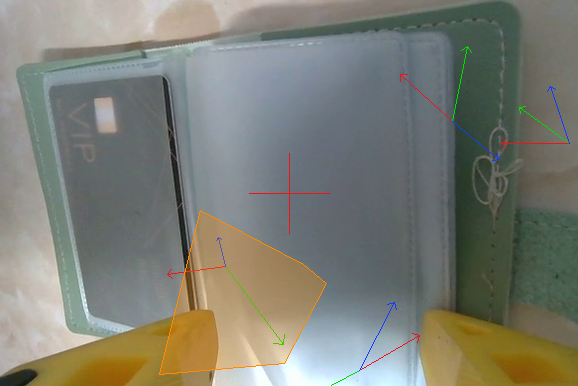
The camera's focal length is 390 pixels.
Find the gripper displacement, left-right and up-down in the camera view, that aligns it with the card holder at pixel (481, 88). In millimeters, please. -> right 33, up 55
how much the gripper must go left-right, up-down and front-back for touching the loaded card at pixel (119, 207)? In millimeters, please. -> left 66, up 9, forward 43
